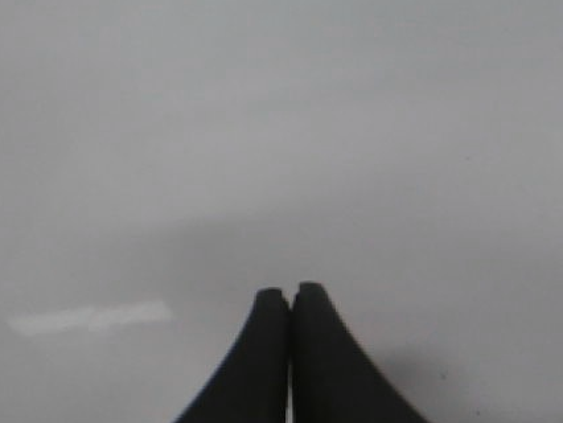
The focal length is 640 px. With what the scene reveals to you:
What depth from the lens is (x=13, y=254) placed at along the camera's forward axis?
0.707ft

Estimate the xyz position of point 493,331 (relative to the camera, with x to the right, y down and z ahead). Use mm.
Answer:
(55, 31, 171)

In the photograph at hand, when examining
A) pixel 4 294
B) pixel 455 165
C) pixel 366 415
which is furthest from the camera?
pixel 4 294

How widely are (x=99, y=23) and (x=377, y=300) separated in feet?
0.389

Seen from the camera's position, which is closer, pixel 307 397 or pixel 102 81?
pixel 307 397

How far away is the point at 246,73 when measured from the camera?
0.613ft

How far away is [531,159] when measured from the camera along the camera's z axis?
6.55 inches

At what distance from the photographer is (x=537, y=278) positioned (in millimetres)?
167

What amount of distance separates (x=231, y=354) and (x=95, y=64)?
13.6cm

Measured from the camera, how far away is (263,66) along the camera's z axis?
0.185 m

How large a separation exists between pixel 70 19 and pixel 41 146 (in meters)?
0.041

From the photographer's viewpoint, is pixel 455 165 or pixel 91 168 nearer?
pixel 455 165

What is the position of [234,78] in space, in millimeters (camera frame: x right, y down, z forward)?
(-14, -39, 188)

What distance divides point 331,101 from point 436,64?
3.0 centimetres

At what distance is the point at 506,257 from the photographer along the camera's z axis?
16.8 centimetres

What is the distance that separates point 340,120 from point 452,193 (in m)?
0.037

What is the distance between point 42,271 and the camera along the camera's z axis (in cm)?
21.3

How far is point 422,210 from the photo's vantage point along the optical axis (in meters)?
0.172

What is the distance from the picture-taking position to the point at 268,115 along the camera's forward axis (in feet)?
0.608

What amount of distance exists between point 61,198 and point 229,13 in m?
0.079

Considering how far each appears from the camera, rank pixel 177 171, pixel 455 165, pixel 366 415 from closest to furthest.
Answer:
pixel 366 415
pixel 455 165
pixel 177 171

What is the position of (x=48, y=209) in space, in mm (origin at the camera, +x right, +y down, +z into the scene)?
(-74, -1, 209)

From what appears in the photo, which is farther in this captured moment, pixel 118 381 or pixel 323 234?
pixel 118 381
